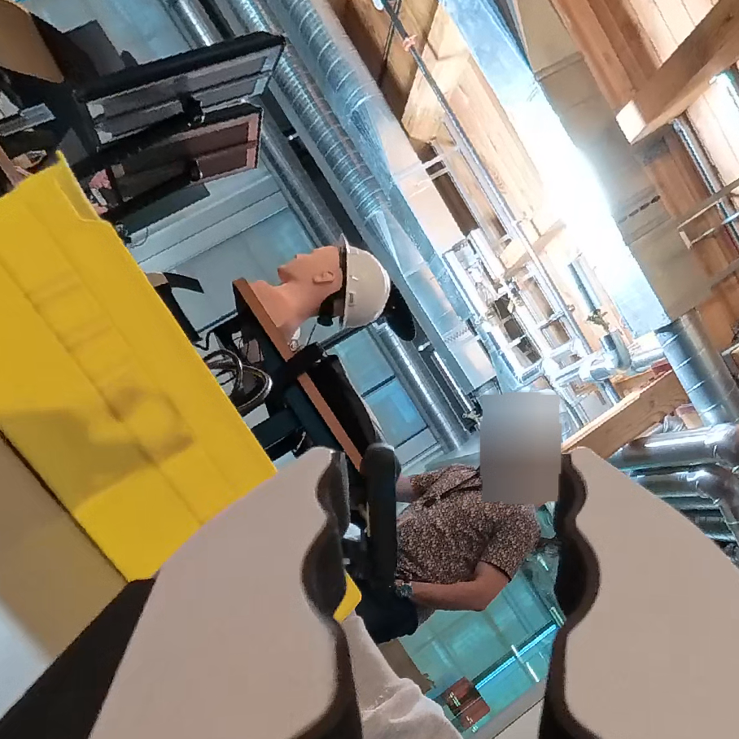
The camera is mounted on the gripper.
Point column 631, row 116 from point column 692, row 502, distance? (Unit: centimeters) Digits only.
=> 192.3
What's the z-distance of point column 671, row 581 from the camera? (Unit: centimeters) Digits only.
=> 8.2
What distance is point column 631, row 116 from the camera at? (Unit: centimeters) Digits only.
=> 313.9
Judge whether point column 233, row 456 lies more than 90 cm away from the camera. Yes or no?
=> no
